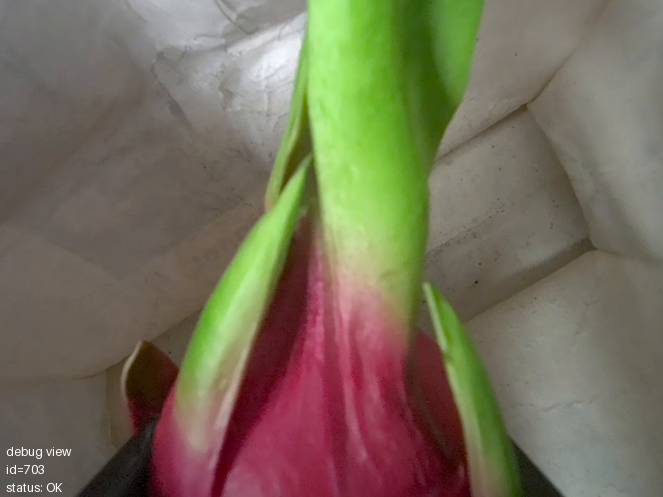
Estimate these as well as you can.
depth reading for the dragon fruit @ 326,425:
6.5 centimeters
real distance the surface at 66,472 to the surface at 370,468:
19.6 centimeters
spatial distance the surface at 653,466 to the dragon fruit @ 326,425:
16.4 centimeters
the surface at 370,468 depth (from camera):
6.4 centimeters
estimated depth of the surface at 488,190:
24.2 centimeters
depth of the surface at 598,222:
21.3 centimeters
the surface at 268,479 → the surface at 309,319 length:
2.4 centimeters
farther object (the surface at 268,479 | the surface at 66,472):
The surface at 66,472
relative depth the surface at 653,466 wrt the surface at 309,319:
9.3 centimeters
